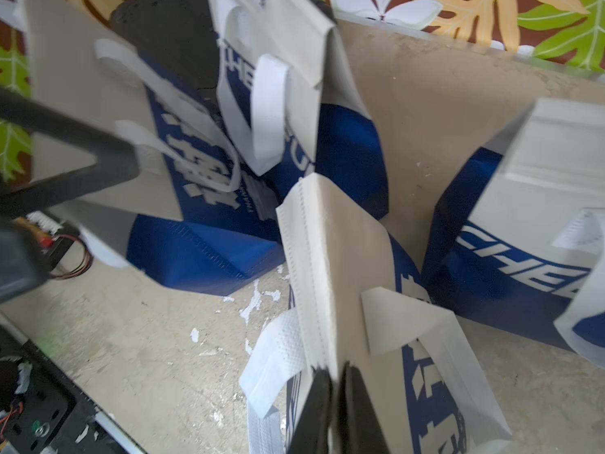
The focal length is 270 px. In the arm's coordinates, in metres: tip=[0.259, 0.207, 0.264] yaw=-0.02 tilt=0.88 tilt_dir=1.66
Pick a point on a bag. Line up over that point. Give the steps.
Bag: pixel (576, 252)
Spot straight below the gripper: (336, 385)
Offset right in the picture ≈ 0.133 m
Offset up in the picture ≈ 0.062 m
Picture right, in the arm's axes = (cos(yaw), sin(yaw)) = (cos(-0.02), sin(-0.02)) = (1.000, -0.020)
Picture up, in the arm's axes = (-sin(yaw), cos(yaw)) = (0.020, 1.000)
Move = offset right × picture right + offset up × picture up = 0.133 × (1.000, -0.020) + 0.062 × (0.020, 1.000) = (0.134, 0.059) m
New position = tip + move = (0.259, 0.207) + (0.134, 0.059) = (0.393, 0.266) m
Distance to move = √(0.134² + 0.059²) = 0.146 m
Lined up already (within 0.02 m)? 0.146 ≥ 0.02, so no
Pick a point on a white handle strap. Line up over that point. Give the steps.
White handle strap: pixel (112, 53)
Spot straight below the gripper: (336, 385)
Offset right in the picture ≈ -0.185 m
Offset up in the picture ≈ 0.217 m
Picture right, in the arm's axes = (cos(yaw), sin(yaw)) = (cos(-0.02), sin(-0.02)) = (1.000, -0.020)
Picture up, in the arm's axes = (-sin(yaw), cos(yaw)) = (0.020, 1.000)
Move = offset right × picture right + offset up × picture up = -0.185 × (1.000, -0.020) + 0.217 × (0.020, 1.000) = (-0.181, 0.221) m
New position = tip + move = (0.259, 0.207) + (-0.181, 0.221) = (0.078, 0.428) m
Distance to move = √((-0.181)² + 0.221²) = 0.286 m
Lined up already (within 0.02 m)? 0.286 ≥ 0.02, so no
